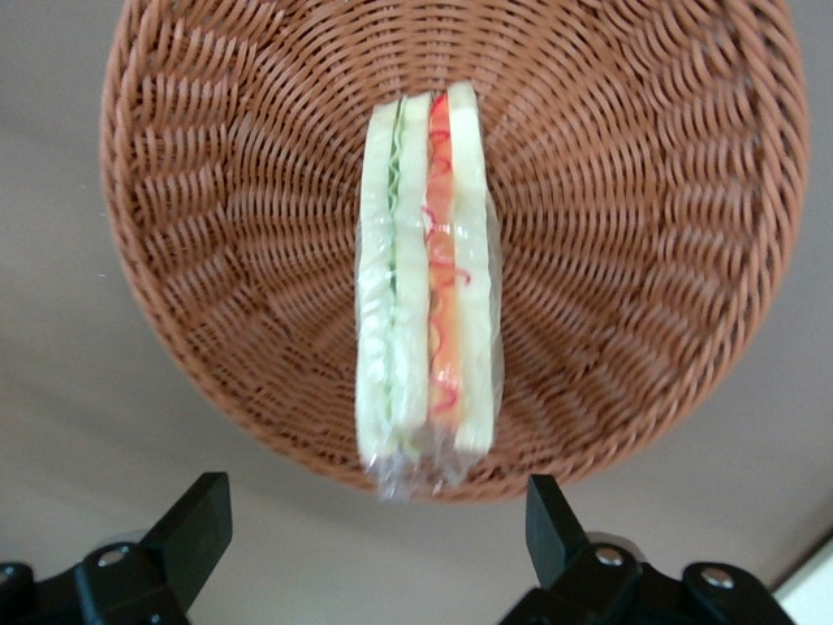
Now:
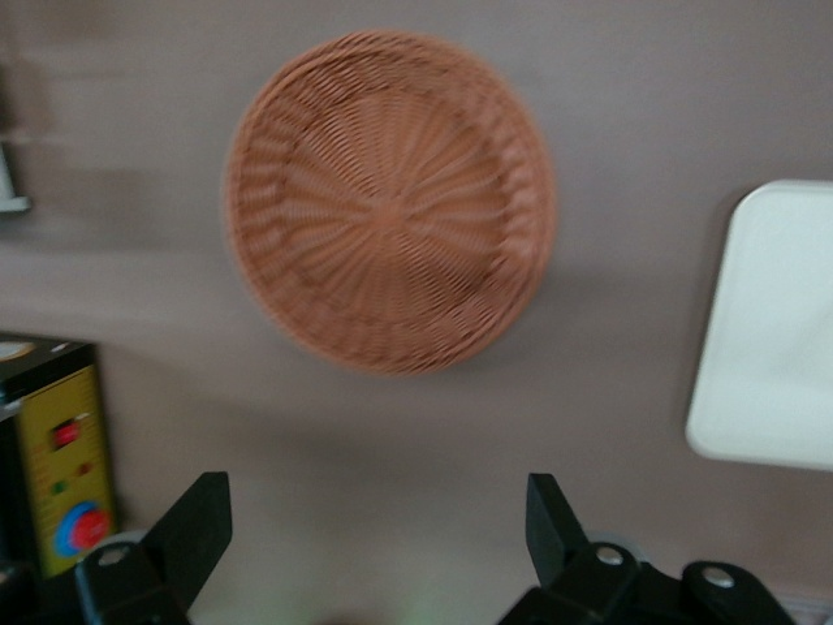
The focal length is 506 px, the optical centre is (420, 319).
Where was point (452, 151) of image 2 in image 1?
[591, 148]
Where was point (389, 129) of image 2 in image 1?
[491, 58]
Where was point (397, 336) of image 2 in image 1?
hidden
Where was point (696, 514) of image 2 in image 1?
out of view
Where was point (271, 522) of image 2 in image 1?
hidden
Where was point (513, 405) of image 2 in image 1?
[508, 543]
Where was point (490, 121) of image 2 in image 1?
[698, 124]
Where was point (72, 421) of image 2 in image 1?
out of view
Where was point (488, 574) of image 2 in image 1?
out of view
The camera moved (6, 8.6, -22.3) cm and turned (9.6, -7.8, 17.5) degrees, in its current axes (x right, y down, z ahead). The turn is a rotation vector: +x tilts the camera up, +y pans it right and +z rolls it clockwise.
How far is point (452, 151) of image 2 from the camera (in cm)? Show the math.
Same point in image 1: (591, 148)
Lens distortion: small
Corrected for the turn = (591, 148) rotated by (-9.6, 7.8, -17.5) degrees = (612, 178)
Shift in x = 612 − 452 = 160 px
Pixels from centre = 612 − 420 = 192 px
Depth = (focal length × move right − pixels from centre × move ahead) / shift = (506 × 6 − 192 × (-22.3)) / 160 = (3036 − (-4281.6)) / 160 = 7317.6 / 160 = 45.7 cm
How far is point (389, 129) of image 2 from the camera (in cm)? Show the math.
Same point in image 1: (491, 58)
Lens distortion: small
Corrected for the turn = (491, 58) rotated by (-9.6, 7.8, -17.5) degrees = (488, 135)
Shift in x = 488 − 389 = 99 px
Pixels from centre = 488 − 420 = 68 px
Depth = (focal length × move right − pixels from centre × move ahead) / shift = (506 × 6 − 68 × (-22.3)) / 99 = (3036 − (-1516.4)) / 99 = 4552.4 / 99 = 46.0 cm
